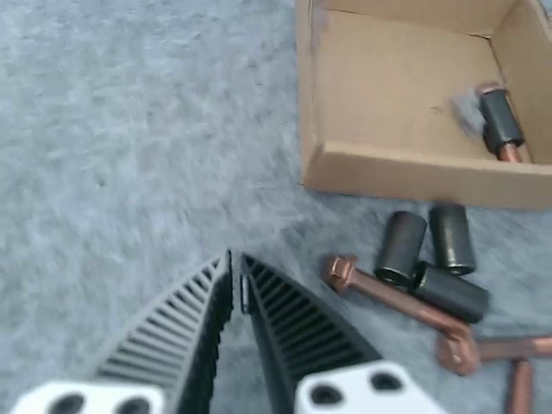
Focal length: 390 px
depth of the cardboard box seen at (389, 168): 172 millimeters
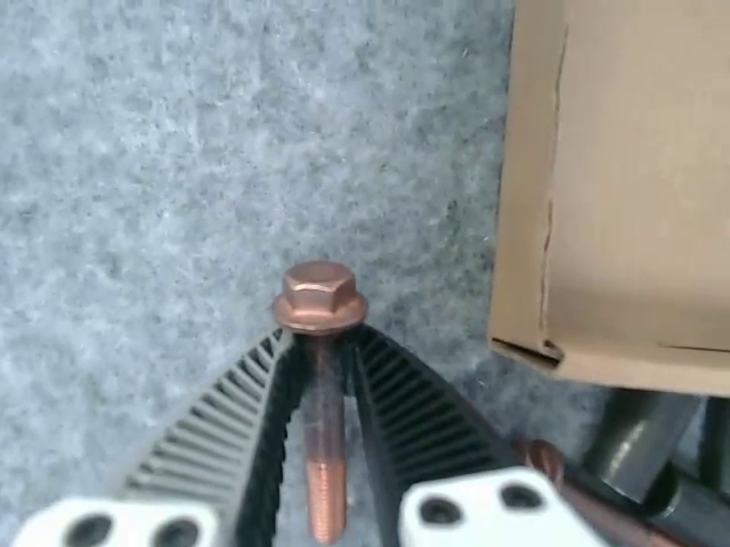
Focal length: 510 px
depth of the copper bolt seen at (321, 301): 114 millimeters
